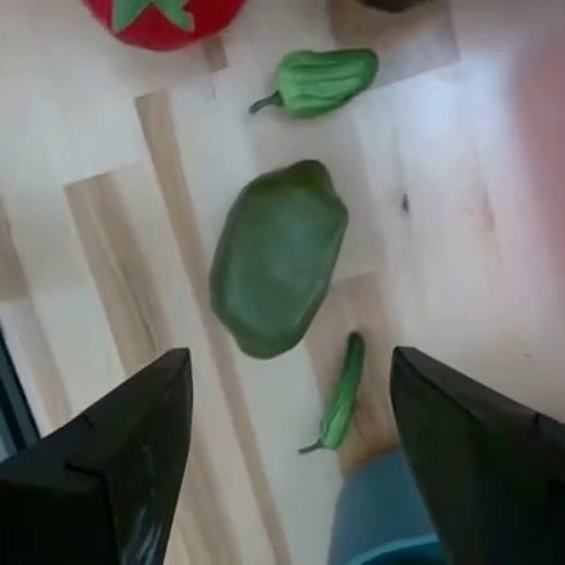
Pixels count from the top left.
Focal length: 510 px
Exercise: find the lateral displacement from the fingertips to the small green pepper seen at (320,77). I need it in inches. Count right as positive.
0.7
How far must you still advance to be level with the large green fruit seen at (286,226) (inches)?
3.3
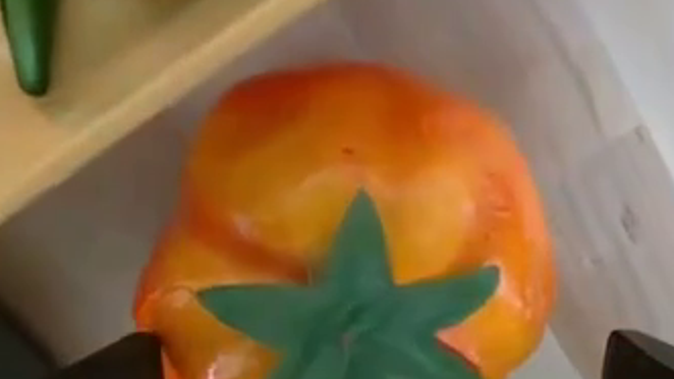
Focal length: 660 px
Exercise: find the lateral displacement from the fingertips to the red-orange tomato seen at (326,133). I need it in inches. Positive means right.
-0.4
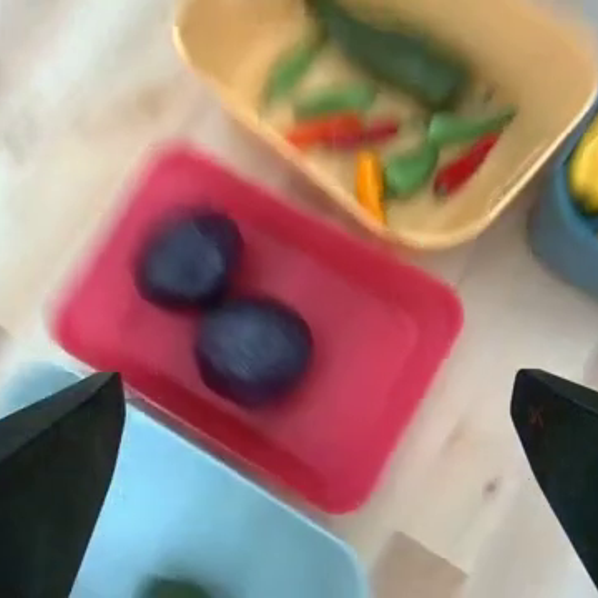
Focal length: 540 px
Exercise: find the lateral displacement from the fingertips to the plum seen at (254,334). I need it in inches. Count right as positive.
-0.7
